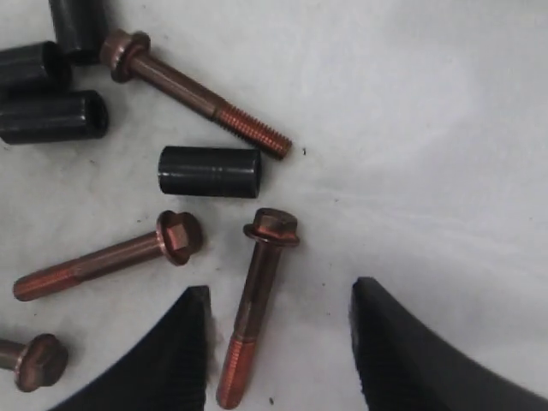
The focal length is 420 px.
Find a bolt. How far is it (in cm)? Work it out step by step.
Pixel: (257, 300)
Endpoints: (246, 388), (275, 209)
Size in the image = sqrt((275 - 246)**2 + (388 - 209)**2) = 181 px
Real size ~ 6.8 cm
Depth = focal length * real size / size in the image = 420 * 6.8 / 181 = 15.8 cm
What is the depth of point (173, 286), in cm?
15.6
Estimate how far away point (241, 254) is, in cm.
15.3
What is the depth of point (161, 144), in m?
0.15
